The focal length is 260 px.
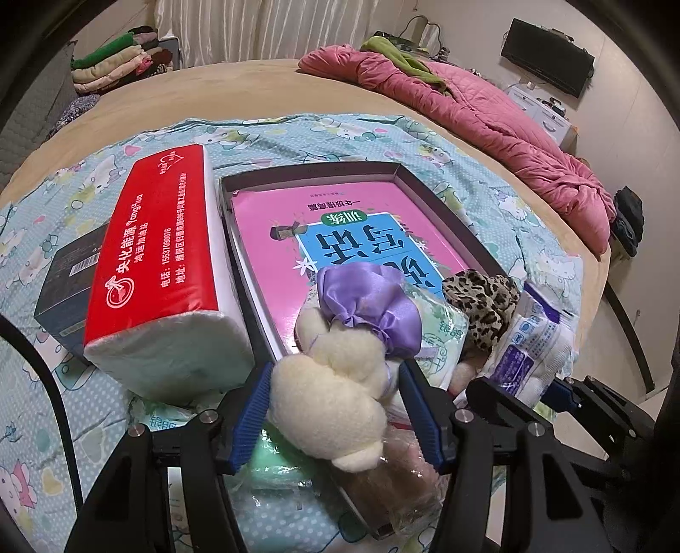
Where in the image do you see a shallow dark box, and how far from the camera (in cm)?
(310, 170), 26.5 cm

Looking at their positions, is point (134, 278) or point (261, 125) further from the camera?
point (261, 125)

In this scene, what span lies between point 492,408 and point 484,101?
1010mm

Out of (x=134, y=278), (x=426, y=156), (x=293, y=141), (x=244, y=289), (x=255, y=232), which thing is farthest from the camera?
(x=426, y=156)

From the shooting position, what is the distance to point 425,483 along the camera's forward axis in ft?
0.331

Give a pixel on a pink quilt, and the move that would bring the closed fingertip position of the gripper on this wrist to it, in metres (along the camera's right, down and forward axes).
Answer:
(488, 123), offset (0.433, -0.530, 0.399)

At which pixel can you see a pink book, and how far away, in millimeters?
(340, 238), 239 millimeters

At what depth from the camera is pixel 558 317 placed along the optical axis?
10.9cm

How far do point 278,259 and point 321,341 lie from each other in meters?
0.119

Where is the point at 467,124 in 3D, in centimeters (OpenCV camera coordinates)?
(36.3, -48.4, 54.6)

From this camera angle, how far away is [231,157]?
31.1cm

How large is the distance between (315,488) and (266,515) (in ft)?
0.118

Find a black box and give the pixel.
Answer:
(68, 281)

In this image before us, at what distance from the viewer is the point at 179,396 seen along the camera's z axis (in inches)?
4.91

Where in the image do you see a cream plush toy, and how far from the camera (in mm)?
[335, 391], 98 mm

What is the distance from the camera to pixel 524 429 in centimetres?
6.2

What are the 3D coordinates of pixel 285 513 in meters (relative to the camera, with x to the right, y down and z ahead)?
(-0.031, 0.129, 0.114)

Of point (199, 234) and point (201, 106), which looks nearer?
point (199, 234)

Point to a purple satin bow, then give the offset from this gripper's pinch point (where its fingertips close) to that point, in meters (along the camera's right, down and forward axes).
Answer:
(374,306), offset (0.017, -0.030, -0.013)

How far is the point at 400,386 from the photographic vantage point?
112mm

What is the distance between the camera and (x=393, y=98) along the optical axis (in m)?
0.685

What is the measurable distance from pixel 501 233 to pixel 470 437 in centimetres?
33.9

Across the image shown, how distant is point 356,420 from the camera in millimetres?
94
